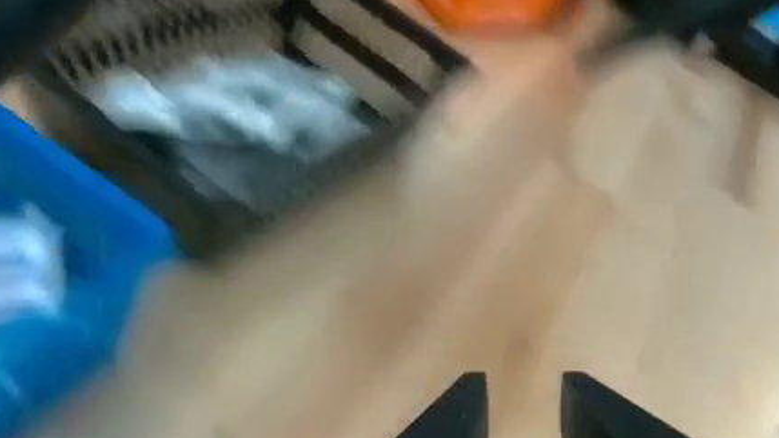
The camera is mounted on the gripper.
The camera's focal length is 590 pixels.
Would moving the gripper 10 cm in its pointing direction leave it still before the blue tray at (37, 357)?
nope
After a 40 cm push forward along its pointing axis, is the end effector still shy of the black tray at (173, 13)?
nope
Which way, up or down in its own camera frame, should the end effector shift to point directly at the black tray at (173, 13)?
up
